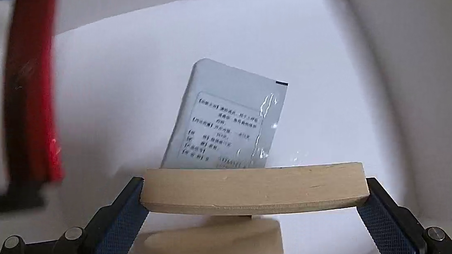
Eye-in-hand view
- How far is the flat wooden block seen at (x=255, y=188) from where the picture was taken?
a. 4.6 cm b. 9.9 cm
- b
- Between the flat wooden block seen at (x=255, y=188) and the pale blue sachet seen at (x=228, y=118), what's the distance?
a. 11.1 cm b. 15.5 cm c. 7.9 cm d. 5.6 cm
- c
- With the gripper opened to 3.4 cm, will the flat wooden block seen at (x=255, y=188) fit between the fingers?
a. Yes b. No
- a
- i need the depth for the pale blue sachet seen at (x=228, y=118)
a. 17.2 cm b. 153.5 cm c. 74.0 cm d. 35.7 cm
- a
